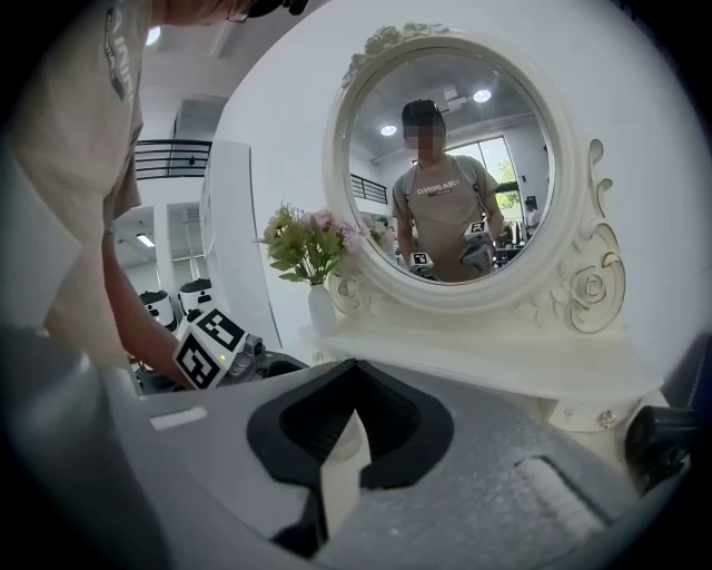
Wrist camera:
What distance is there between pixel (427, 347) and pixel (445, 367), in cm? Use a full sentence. A string stretched from pixel (427, 347) to pixel (445, 367) would measure 6.2 centimetres.
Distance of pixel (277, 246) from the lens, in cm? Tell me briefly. Looking through the camera, pixel (277, 246) is about 36.2 centimetres away.
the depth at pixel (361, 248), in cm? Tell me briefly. The photo places pixel (361, 248) at a depth of 38.7 centimetres.
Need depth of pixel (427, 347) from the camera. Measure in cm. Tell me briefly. Pixel (427, 347) appears at a camera distance of 28.6 centimetres.
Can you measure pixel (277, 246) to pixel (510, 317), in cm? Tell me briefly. The Euclidean distance from pixel (277, 246) to pixel (510, 317) measures 48.7 centimetres.
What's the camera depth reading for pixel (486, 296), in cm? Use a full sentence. Relative to the camera, pixel (486, 296) sits at a depth of 24.2 centimetres.
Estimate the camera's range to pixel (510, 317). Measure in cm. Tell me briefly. In camera coordinates, pixel (510, 317) has a depth of 22.8 centimetres.
